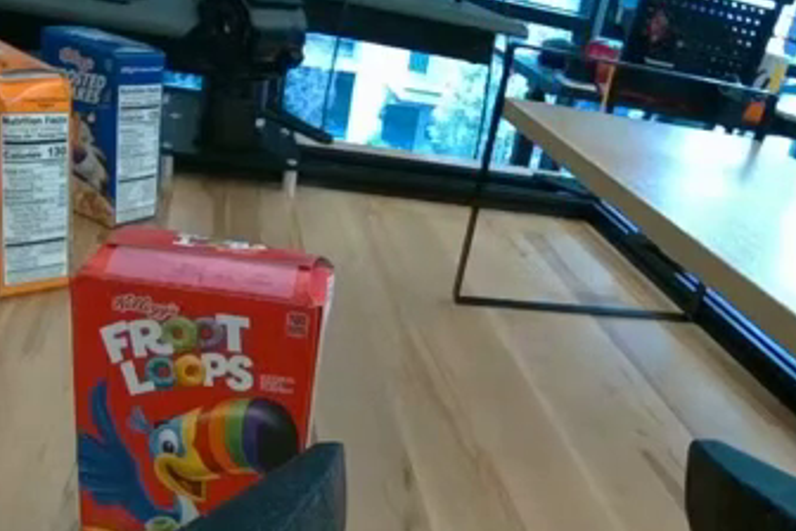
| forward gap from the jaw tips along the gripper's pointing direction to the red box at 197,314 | 11.9 centimeters |
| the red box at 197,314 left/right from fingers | 8.7 centimeters left |
